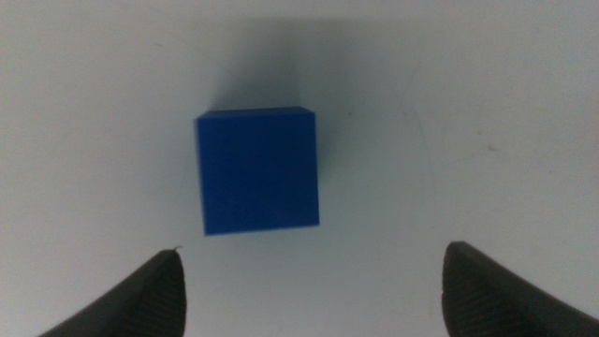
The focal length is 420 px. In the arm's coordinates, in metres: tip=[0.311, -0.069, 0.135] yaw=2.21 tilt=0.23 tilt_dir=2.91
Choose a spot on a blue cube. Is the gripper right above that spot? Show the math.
Blue cube: pixel (257, 170)
Spot straight below the gripper: (283, 211)
Error right in the image ≈ -0.010 m
Error up in the image ≈ 0.019 m
Image right, in the arm's axes = (cos(yaw), sin(yaw)) = (cos(2.21), sin(2.21)) = (-0.597, 0.803)
Image up, in the arm's axes = (-sin(yaw), cos(yaw)) = (-0.803, -0.597)
Move = error right · image right + error up · image up = -0.010 · (-0.597, 0.803) + 0.019 · (-0.803, -0.597) = (-0.009, -0.019) m
Goal = tip + move = (0.311, -0.069) + (-0.009, -0.019) = (0.302, -0.088) m
Length of the move = √((-0.009)² + (-0.019)²) = 0.021 m
Lined up (within 0.02 m)? 0.021 ≥ 0.02, so no
